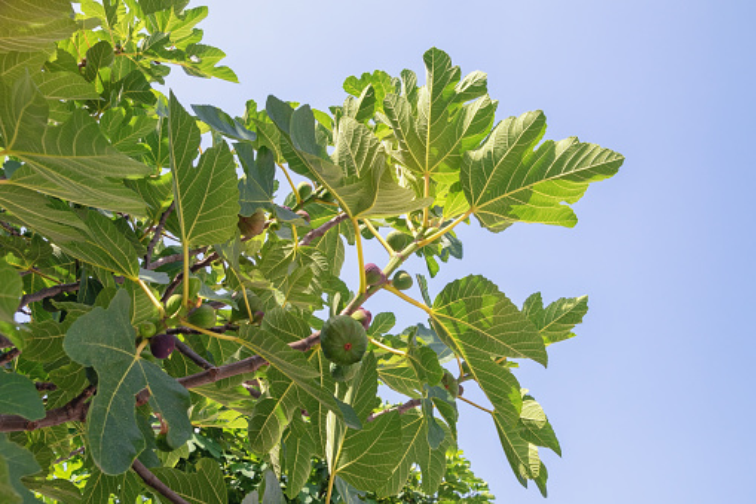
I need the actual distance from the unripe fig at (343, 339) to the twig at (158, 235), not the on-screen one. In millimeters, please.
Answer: About 319 millimeters apart.
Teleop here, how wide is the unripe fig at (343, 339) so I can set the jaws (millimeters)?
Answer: 43 millimeters
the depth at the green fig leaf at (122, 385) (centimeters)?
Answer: 76.9 centimeters.
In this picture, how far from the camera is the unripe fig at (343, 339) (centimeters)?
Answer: About 84.6 centimeters.
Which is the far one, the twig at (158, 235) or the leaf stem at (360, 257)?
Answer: That's the twig.
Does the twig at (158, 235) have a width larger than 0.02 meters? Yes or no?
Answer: no
